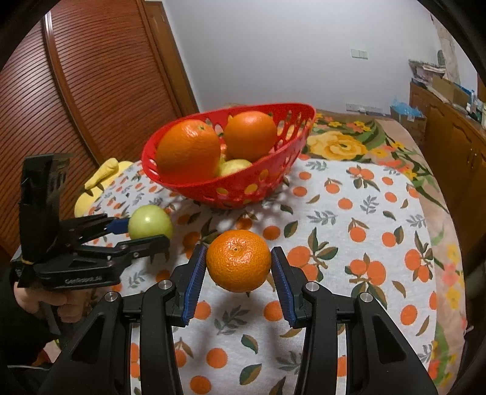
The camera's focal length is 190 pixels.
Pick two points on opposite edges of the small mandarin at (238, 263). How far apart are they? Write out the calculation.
Physical size ≈ 4.1 cm
Edge pixels: (238, 229), (238, 293)
Size in the image = 293 - 229 = 64 px
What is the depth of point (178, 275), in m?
0.09
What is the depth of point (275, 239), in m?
0.21
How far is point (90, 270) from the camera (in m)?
0.10
